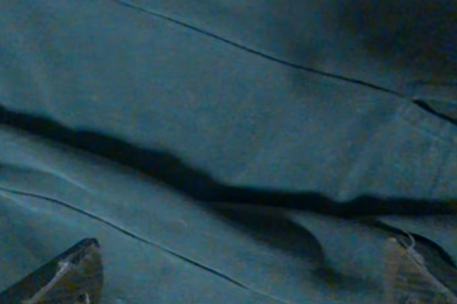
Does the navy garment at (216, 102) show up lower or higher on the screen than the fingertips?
higher
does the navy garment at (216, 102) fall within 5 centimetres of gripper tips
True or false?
false
